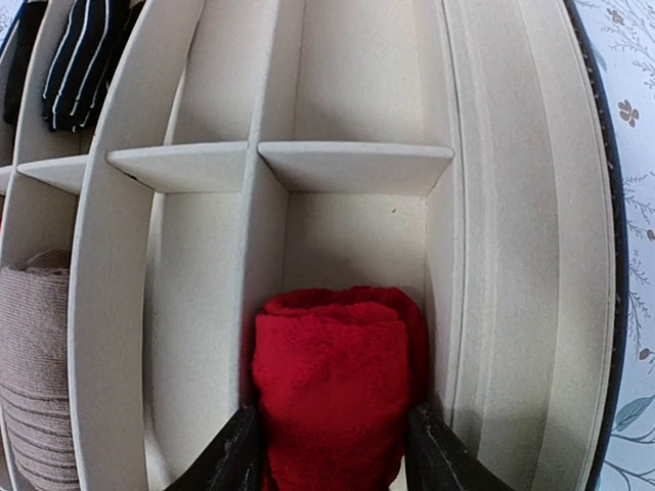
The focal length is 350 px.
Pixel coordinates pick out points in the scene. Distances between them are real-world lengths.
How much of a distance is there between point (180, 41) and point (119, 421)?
16.5 centimetres

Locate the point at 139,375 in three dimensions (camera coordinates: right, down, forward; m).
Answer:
(-0.077, 0.054, 0.121)

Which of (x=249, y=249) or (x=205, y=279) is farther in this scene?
(x=205, y=279)

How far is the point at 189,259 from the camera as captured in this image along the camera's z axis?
0.140m

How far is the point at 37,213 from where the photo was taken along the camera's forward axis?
11.9 centimetres

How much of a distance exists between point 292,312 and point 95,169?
0.081 metres

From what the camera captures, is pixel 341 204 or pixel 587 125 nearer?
pixel 587 125

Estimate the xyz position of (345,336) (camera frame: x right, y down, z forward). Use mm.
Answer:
(4, 24, 87)

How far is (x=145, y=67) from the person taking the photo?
114 millimetres

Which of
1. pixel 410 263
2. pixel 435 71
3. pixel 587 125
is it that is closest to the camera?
pixel 587 125

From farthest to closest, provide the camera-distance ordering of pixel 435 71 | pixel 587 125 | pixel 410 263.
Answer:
pixel 410 263, pixel 435 71, pixel 587 125

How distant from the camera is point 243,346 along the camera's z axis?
9.2 cm

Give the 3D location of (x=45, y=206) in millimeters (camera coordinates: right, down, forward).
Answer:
(-131, -17, 124)

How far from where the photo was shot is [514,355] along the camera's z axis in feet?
0.271

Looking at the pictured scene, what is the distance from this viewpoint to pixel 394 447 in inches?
3.37

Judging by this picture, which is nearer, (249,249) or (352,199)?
(249,249)

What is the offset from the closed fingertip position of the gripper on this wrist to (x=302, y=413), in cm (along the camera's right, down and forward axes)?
(-0.8, -0.8, -0.9)

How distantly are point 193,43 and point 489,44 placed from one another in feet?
0.463

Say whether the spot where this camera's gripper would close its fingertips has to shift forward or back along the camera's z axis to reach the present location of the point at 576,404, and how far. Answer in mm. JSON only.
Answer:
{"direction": "back", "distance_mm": 23}

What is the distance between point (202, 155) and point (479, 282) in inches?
3.54

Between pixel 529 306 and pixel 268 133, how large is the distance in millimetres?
94

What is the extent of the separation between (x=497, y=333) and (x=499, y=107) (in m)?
0.066

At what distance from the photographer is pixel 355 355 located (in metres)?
0.087

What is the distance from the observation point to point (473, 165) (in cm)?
9.2

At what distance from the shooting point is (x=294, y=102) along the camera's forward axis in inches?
5.50

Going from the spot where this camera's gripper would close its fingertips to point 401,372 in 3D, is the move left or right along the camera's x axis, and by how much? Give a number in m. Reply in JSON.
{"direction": "right", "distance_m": 0.018}

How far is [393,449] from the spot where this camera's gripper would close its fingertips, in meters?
0.019
